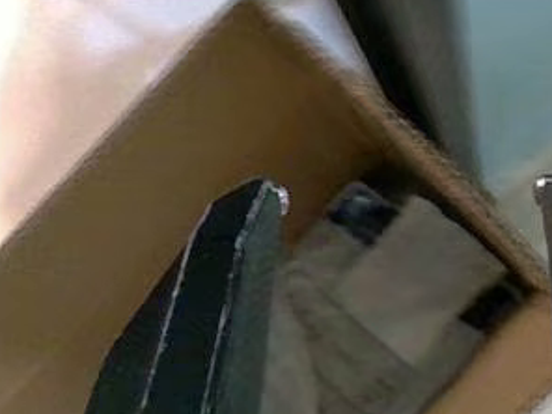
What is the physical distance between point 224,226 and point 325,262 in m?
0.518

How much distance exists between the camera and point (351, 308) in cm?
58.6

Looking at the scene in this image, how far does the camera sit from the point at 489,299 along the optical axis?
0.548 meters

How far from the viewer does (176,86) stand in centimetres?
33.3

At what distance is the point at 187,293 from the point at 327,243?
533 millimetres

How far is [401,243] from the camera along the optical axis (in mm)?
579

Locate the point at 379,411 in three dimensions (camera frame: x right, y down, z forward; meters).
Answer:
(0.074, 0.143, 0.549)

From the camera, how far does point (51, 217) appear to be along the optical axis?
1.139ft

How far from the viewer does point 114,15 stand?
811mm

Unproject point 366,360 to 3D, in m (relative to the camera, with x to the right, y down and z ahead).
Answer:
(0.068, 0.113, 0.574)

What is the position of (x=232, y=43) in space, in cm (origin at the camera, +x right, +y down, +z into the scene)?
(-1.9, -7.3, 33.5)

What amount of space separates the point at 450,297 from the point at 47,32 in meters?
0.532

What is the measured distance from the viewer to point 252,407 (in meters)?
0.090

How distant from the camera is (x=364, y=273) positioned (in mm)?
587

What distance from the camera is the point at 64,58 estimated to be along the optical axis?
827mm
